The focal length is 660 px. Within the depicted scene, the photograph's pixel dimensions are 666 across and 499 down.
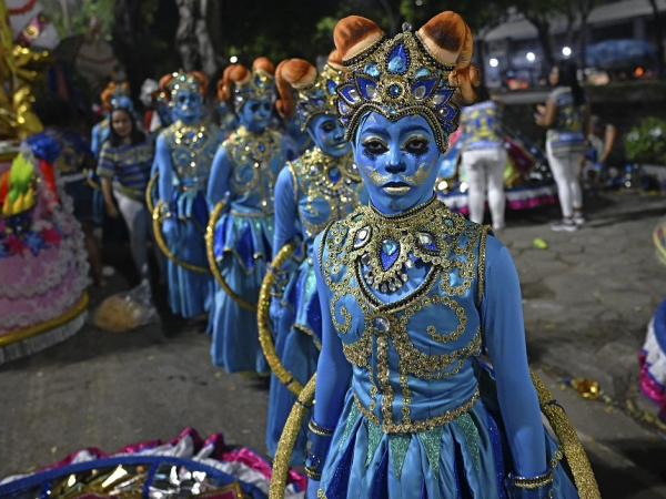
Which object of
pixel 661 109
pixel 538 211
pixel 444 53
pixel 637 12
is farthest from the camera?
pixel 637 12

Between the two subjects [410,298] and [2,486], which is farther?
[2,486]

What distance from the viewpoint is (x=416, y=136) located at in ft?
5.56

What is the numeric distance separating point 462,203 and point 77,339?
5.16 m

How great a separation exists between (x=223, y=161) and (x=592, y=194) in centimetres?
731

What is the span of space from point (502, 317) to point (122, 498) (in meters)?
2.22

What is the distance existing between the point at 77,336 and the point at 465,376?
480 cm

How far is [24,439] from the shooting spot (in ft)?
13.4

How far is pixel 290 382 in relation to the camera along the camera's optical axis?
2.77m

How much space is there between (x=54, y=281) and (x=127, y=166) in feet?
4.55

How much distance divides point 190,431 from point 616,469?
2.27 m

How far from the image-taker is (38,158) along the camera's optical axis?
5942mm

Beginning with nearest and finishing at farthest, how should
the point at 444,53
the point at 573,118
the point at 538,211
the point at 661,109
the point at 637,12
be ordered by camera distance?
1. the point at 444,53
2. the point at 573,118
3. the point at 538,211
4. the point at 661,109
5. the point at 637,12

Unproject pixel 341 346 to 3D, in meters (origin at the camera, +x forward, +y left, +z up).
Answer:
(1.96, -0.02, -0.29)

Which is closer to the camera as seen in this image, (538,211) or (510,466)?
(510,466)

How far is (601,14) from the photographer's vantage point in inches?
1259

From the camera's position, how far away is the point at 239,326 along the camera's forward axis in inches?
176

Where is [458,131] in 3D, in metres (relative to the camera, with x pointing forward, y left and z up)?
(8.39, -1.59, 1.49)

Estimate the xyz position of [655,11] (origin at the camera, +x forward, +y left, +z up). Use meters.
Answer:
(22.25, -10.75, 7.93)

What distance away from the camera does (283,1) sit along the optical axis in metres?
14.2

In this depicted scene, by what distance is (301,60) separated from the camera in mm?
3153

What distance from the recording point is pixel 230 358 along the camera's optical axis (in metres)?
4.46

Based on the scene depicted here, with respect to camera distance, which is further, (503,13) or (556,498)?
(503,13)
